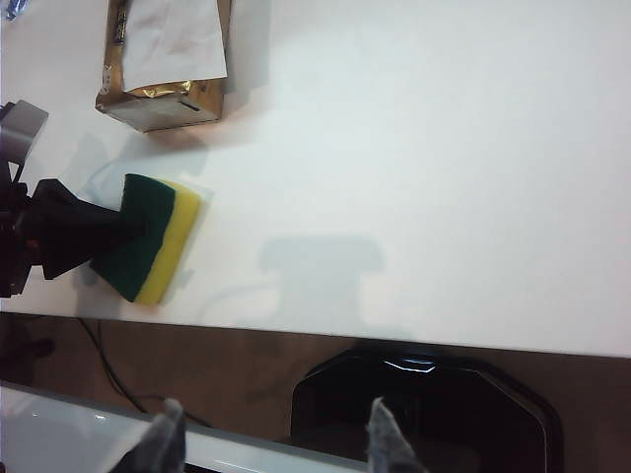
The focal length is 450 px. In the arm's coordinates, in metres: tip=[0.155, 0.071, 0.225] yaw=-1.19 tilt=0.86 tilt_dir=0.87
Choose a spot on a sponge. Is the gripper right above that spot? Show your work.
Sponge: pixel (139, 268)
Where the gripper would land: (469, 353)
Error right in the image ≈ -0.259 m
Error up in the image ≈ 0.056 m
Image right, in the arm's axes = (cos(yaw), sin(yaw)) = (cos(-1.19), sin(-1.19)) = (0.372, -0.928)
Image up, in the arm's axes = (-sin(yaw), cos(yaw)) = (0.928, 0.372)
Move = error right × image right + error up × image up = -0.259 × (0.372, -0.928) + 0.056 × (0.928, 0.372) = (-0.044, 0.261) m
New position = tip + move = (0.155, 0.071) + (-0.044, 0.261) = (0.111, 0.332) m
Length of the move = √((-0.044)² + 0.261²) = 0.265 m
Lined up (within 0.02 m)? 0.265 ≥ 0.02, so no
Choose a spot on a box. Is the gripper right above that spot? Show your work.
Box: pixel (189, 102)
Where the gripper would land: (469, 353)
Error right in the image ≈ -0.200 m
Error up in the image ≈ 0.186 m
Image right, in the arm's axes = (cos(yaw), sin(yaw)) = (cos(-1.19), sin(-1.19)) = (0.372, -0.928)
Image up, in the arm's axes = (-sin(yaw), cos(yaw)) = (0.928, 0.372)
Move = error right × image right + error up × image up = -0.200 × (0.372, -0.928) + 0.186 × (0.928, 0.372) = (0.098, 0.255) m
New position = tip + move = (0.155, 0.071) + (0.098, 0.255) = (0.253, 0.326) m
Length of the move = √(0.098² + 0.255²) = 0.273 m
Lined up (within 0.02 m)? 0.273 ≥ 0.02, so no
